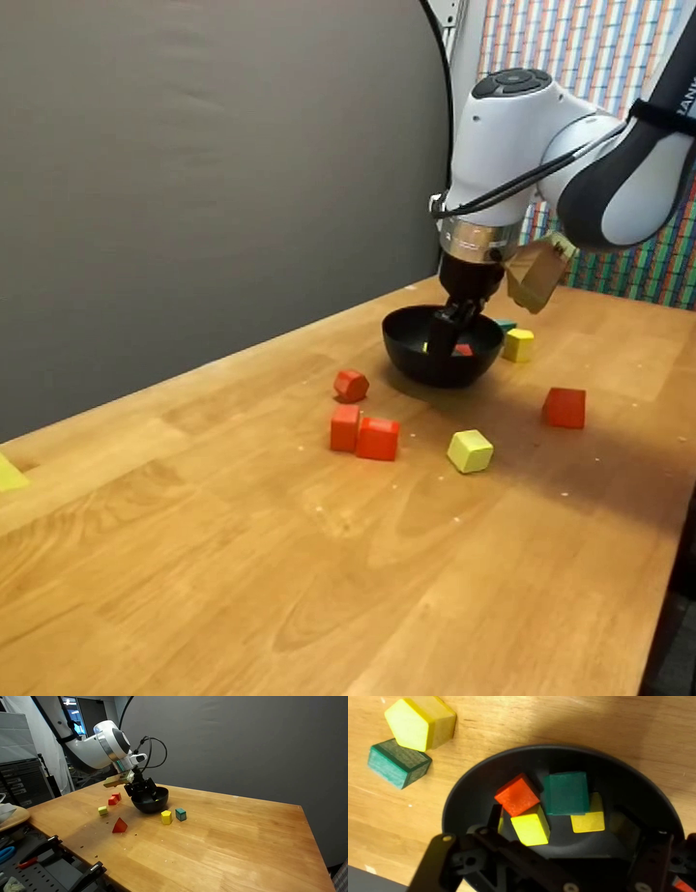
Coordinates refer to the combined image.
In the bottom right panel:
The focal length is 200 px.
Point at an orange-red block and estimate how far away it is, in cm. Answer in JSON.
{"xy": [516, 797], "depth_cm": 17.2}
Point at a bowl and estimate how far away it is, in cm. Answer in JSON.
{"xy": [525, 762], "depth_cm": 16.8}
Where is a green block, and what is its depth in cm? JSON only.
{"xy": [567, 792], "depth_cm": 15.6}
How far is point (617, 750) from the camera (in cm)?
16.2
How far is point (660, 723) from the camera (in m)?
0.145
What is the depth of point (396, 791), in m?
0.261
